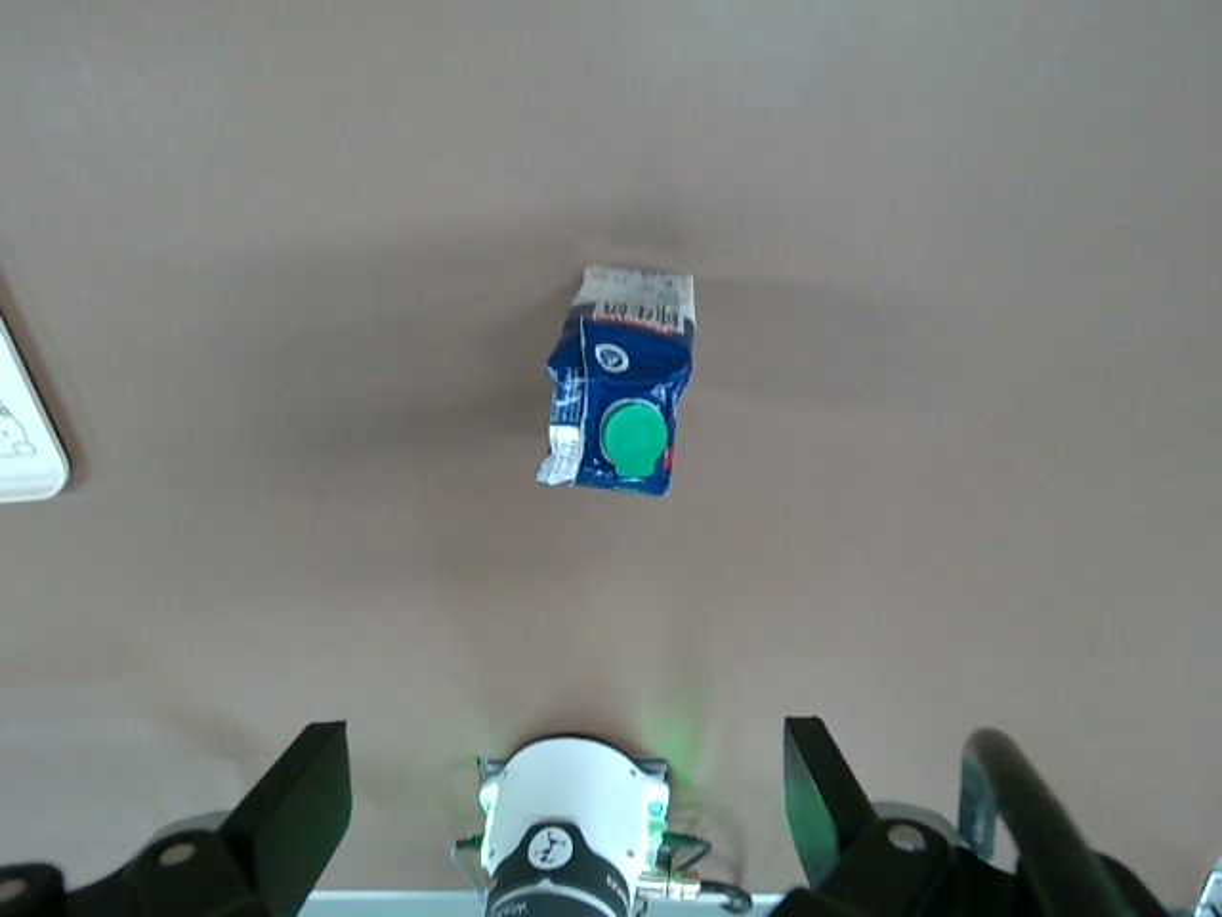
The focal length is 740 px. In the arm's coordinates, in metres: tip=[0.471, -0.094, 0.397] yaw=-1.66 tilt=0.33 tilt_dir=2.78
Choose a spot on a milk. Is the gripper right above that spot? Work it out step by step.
Milk: pixel (621, 381)
Going straight down, the gripper lands at: (626, 407)
Gap right in the image ~ -0.003 m
Gap up in the image ~ 0.011 m
Image right, in the arm's axes = (cos(yaw), sin(yaw)) = (cos(-1.66), sin(-1.66)) = (-0.089, -0.996)
Image up, in the arm's axes = (-sin(yaw), cos(yaw)) = (0.996, -0.089)
Move = gap right * image right + gap up * image up = -0.003 * (-0.089, -0.996) + 0.011 * (0.996, -0.089) = (0.011, 0.002) m
Target = tip + move = (0.471, -0.094) + (0.011, 0.002) = (0.482, -0.092) m
Length of the move = sqrt(0.011**2 + 0.002**2) = 0.011 m
Lined up (within 0.02 m)? 0.011 < 0.02, so yes
